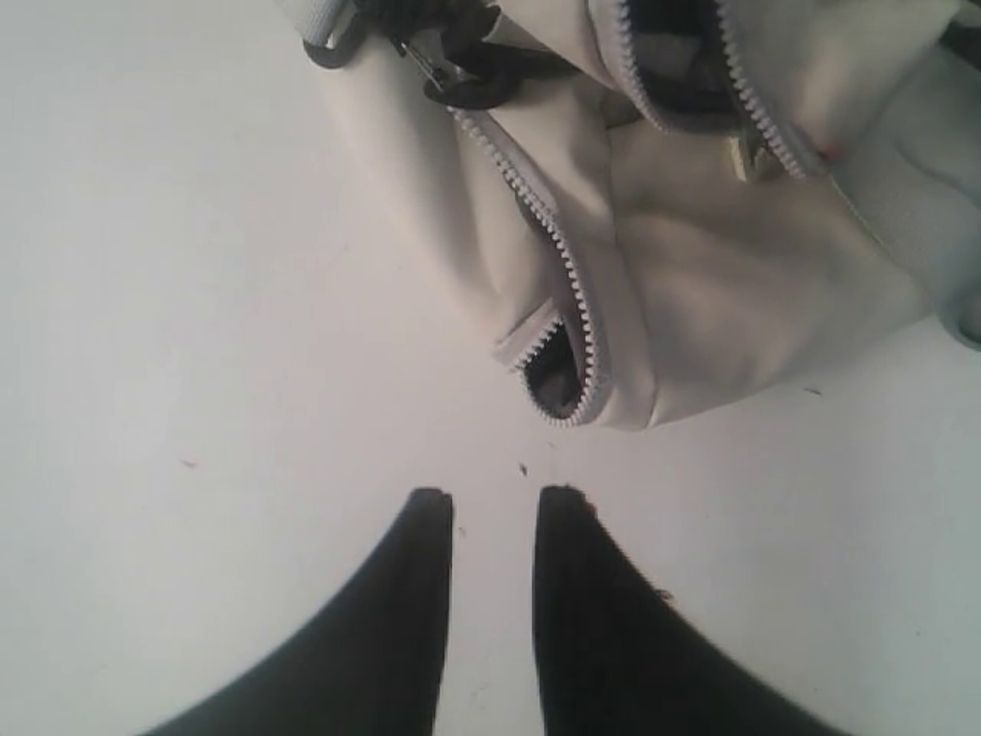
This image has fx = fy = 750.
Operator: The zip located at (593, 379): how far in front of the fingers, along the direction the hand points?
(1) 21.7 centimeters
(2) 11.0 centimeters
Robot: (2)
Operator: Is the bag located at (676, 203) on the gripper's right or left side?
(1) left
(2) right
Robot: (2)
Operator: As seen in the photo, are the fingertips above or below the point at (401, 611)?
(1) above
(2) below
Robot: (1)
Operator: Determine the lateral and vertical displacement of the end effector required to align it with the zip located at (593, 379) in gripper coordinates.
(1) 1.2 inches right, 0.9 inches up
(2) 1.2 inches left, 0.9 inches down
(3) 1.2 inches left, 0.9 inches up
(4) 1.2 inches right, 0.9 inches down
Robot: (4)
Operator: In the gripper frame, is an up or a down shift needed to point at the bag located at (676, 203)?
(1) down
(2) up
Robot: (2)
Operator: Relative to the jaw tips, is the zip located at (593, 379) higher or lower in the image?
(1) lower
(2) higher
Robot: (2)
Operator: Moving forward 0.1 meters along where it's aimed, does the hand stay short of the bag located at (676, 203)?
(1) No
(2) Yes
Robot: (2)
